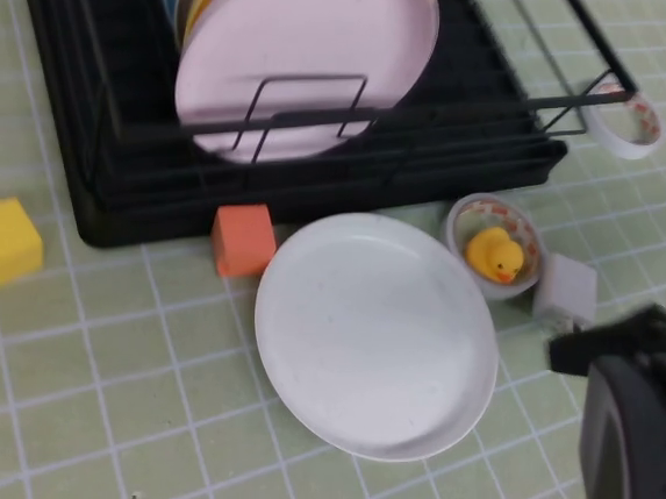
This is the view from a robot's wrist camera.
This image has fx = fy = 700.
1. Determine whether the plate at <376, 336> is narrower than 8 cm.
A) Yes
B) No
B
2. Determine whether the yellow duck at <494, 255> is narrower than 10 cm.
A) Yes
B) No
A
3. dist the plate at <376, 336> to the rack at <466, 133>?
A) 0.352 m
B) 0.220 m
B
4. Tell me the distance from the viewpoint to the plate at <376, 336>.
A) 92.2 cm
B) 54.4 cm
B
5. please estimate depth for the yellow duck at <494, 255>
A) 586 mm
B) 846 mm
A
